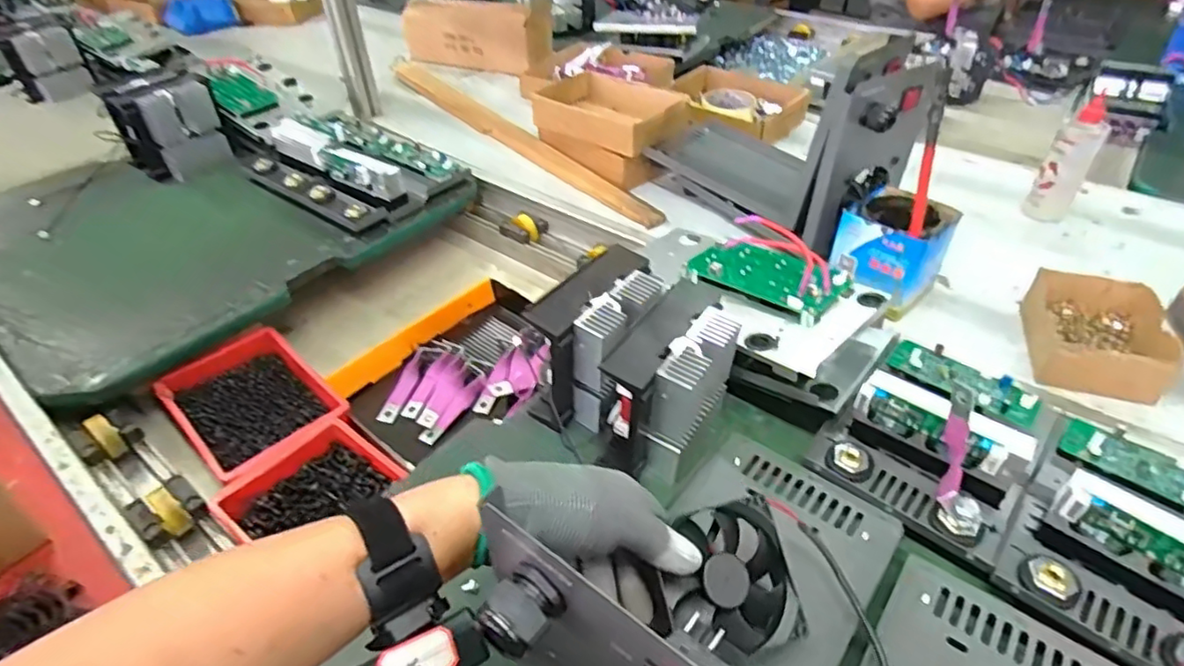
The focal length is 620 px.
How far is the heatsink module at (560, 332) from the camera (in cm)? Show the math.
Edges: (647, 258), (561, 420)
Actual span ≈ 16.7 cm
Apparent span = √((647 - 561)² + (420 - 258)²) = 183 px
Depth = focal length · actual span / apparent span = 620 · 16.7 / 183 = 56.6 cm
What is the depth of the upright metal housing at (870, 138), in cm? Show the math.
Edges: (940, 61), (803, 239)
Actual span ≈ 26.4 cm
Apparent span = √((940 - 803)² + (239 - 61)²) = 225 px
Depth = focal length · actual span / apparent span = 620 · 26.4 / 225 = 72.7 cm
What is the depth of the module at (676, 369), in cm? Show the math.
Edges: (699, 281), (630, 474)
Actual span ≈ 17.6 cm
Apparent span = √((699 - 630)² + (474 - 281)²) = 205 px
Depth = focal length · actual span / apparent span = 620 · 17.6 / 205 = 53.2 cm
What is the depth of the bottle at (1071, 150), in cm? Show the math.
Edges: (1103, 95), (1037, 220)
Actual span ≈ 18.5 cm
Apparent span = √((1103 - 1037)² + (220 - 95)²) = 141 px
Depth = focal length · actual span / apparent span = 620 · 18.5 / 141 = 81.3 cm
